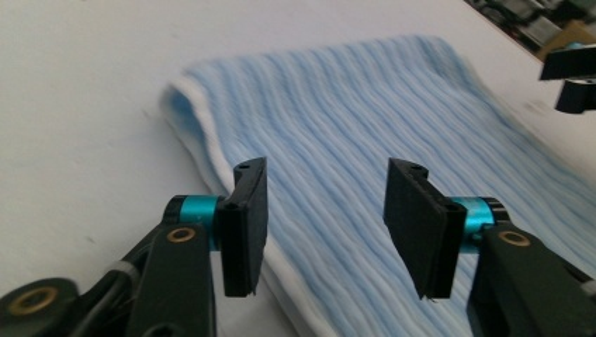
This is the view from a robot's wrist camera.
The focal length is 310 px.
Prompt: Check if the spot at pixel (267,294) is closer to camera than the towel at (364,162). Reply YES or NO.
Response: YES

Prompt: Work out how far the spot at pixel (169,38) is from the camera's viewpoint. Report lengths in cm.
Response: around 18.9 cm

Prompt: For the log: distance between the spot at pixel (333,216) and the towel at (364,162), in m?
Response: around 0.048 m

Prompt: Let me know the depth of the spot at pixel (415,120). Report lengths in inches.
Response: around 8.8 in

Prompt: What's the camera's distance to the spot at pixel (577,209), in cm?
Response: around 22.6 cm

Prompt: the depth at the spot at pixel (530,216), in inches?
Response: around 8.1 in

